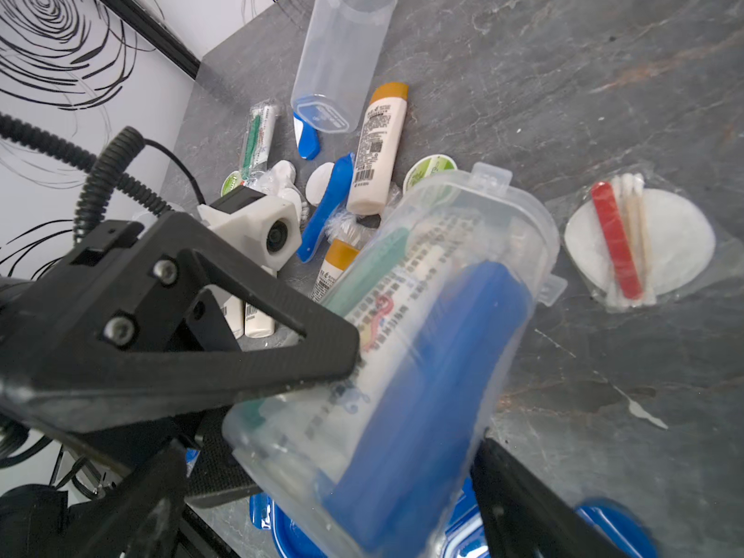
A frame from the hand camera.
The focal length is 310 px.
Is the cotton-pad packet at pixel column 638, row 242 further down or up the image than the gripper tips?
up
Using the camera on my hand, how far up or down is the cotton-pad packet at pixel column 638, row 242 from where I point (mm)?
up: 28 millimetres
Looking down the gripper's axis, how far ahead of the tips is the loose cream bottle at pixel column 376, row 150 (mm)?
approximately 230 millimetres
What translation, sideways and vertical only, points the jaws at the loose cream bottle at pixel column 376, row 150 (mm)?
right: 37 millimetres, up: 59 millimetres
